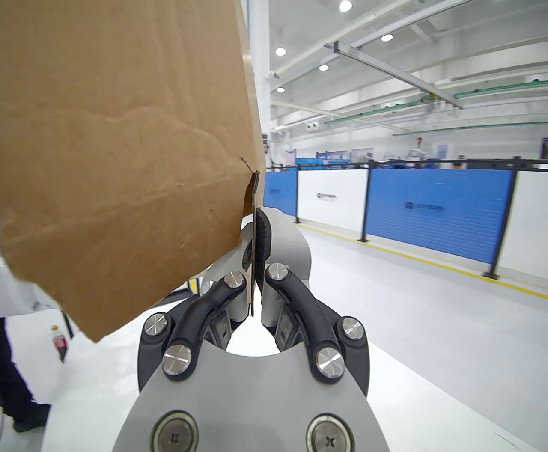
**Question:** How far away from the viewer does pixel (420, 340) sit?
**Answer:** 1229 mm

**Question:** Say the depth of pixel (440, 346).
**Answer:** 1169 mm

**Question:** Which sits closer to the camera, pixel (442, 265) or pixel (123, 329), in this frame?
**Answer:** pixel (123, 329)

